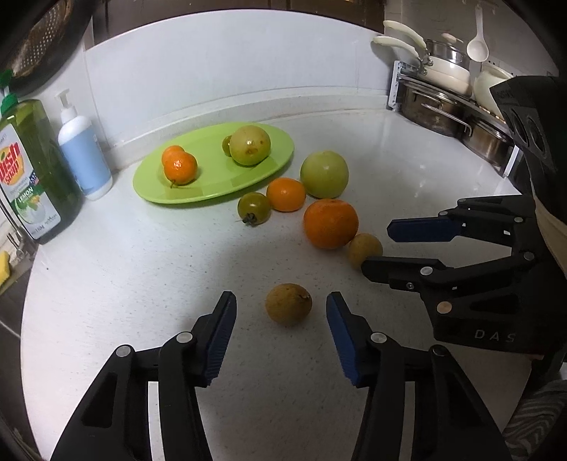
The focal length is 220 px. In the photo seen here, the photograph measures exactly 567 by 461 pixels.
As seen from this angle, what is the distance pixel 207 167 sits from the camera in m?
0.26

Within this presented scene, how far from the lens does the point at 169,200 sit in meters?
0.19

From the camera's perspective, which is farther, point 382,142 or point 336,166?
point 382,142

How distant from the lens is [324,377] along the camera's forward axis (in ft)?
0.36

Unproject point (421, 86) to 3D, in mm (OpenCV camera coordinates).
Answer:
(365, -400, 368)

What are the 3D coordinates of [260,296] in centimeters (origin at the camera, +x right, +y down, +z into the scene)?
(-1.4, 3.8, 14.8)

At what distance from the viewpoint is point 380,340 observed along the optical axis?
6.9 cm

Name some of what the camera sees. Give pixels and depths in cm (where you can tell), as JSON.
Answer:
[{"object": "white-blue pump bottle", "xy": [83, 156]}, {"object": "rack", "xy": [443, 96]}, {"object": "green apple-like fruit", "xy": [324, 174], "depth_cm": 19.3}, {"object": "yellow-green fruit", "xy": [250, 144], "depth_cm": 22.3}, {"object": "dish soap bottle", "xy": [32, 174]}, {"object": "green tomato", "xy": [253, 208], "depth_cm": 17.9}]

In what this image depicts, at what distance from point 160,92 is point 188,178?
0.703ft

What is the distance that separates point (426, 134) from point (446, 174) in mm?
213

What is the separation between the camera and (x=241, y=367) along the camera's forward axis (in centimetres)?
11.5

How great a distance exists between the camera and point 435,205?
21.3cm

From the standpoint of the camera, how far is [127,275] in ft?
0.52

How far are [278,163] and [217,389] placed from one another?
8.60 inches

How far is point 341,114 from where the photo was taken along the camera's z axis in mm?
434

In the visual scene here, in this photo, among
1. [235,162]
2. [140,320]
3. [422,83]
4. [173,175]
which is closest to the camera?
[140,320]

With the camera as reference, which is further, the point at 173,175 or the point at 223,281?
the point at 173,175

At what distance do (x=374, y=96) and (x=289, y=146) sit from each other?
1.453ft
